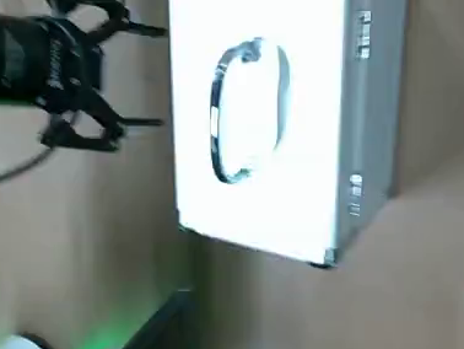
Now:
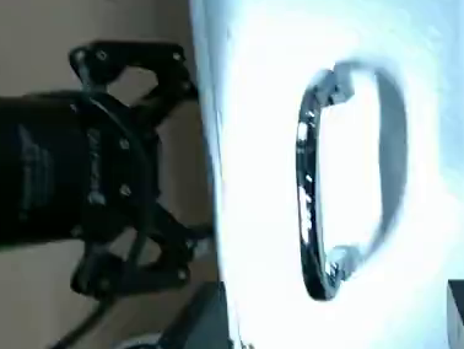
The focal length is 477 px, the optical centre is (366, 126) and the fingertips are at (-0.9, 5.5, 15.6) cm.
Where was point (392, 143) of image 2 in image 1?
[283, 92]
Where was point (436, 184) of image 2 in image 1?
[309, 124]
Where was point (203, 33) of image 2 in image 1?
[172, 4]
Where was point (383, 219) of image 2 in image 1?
[276, 142]
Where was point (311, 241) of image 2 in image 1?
[215, 144]
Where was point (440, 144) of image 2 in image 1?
[313, 99]
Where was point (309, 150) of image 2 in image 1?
[219, 87]
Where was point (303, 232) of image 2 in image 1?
[212, 138]
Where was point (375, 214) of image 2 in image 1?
[270, 137]
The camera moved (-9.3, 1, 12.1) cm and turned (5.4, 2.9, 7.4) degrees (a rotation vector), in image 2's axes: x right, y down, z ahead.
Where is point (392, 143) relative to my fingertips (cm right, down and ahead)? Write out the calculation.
Match in image 1: (283, 92)
Lens distortion: small
Without the rotation = (283, 92) rotated by (-5.4, -2.9, -7.4) degrees = (257, 149)
Shift in x = 257 - 392 = -135 px
Pixels from centre = 257 - 366 = -109 px
Depth = (focal length * move right - pixels from centre * move ahead) / shift = (477 * (-9.3) - (-109) * 12.1) / (-135) = (-4436.1 - (-1318.9)) / (-135) = -3117.2 / (-135) = 23.1 cm
Right of the camera = (x - centre x) * depth / focal length = (392 - 366) * 23.1 / 477 = 1.3 cm
Down from the camera = (y - centre y) * depth / focal length = (143 - 126) * 23.1 / 477 = 0.8 cm
From the fingertips = (right, down, depth) - fingertips = (1.3, 0.8, 23.1) - (-0.9, 5.5, 15.6) = (2.2, -4.7, 7.5) cm
If I closed now, would that point be between the fingertips? no
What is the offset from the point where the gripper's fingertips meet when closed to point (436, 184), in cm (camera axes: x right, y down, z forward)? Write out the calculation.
Match in image 1: (309, 124)
Lens distortion: small
Without the rotation = (309, 124) rotated by (-5.4, -2.9, -7.4) degrees = (287, 178)
Shift in x = 287 - 436 = -149 px
Pixels from centre = 287 - 366 = -79 px
Depth = (focal length * move right - pixels from centre * move ahead) / shift = (477 * (-9.3) - (-79) * 12.1) / (-149) = (-4436.1 - (-955.9)) / (-149) = -3480.2 / (-149) = 23.4 cm
Right of the camera = (x - centre x) * depth / focal length = (436 - 366) * 23.4 / 477 = 3.4 cm
Down from the camera = (y - centre y) * depth / focal length = (184 - 126) * 23.4 / 477 = 2.8 cm
From the fingertips = (right, down, depth) - fingertips = (3.4, 2.8, 23.4) - (-0.9, 5.5, 15.6) = (4.3, -2.7, 7.8) cm
If I closed now, would that point be between the fingertips? no
